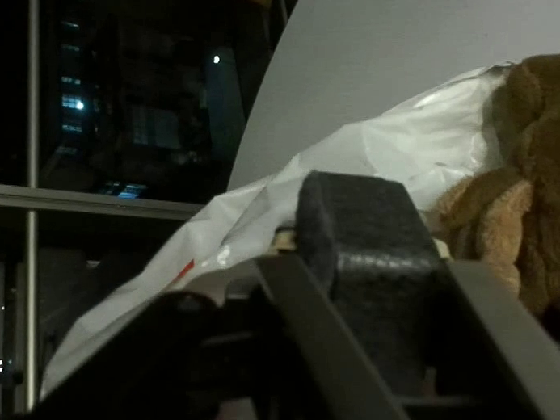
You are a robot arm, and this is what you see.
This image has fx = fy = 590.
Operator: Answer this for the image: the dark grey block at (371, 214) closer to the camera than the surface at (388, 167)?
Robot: Yes.
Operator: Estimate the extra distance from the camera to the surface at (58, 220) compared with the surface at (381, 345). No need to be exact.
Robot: Approx. 135 cm.
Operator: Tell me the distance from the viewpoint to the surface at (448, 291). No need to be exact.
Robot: Approx. 14 cm.
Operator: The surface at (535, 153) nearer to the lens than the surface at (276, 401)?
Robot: No.
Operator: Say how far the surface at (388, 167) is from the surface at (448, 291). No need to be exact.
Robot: Approx. 8 cm.
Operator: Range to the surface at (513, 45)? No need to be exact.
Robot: Approx. 30 cm.
